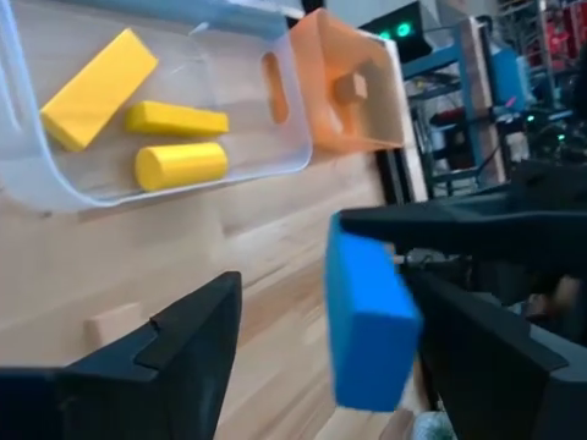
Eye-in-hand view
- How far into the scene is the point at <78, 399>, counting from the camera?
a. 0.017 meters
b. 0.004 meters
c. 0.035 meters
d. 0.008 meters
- c
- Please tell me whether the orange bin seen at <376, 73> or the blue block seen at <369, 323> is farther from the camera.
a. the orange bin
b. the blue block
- a
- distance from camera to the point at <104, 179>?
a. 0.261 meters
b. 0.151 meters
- a
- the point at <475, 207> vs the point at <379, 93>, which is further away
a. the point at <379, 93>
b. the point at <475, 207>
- a
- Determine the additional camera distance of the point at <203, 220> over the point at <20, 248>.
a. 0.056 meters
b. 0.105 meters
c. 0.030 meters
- b
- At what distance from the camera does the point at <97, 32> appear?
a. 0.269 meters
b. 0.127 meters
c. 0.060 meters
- a
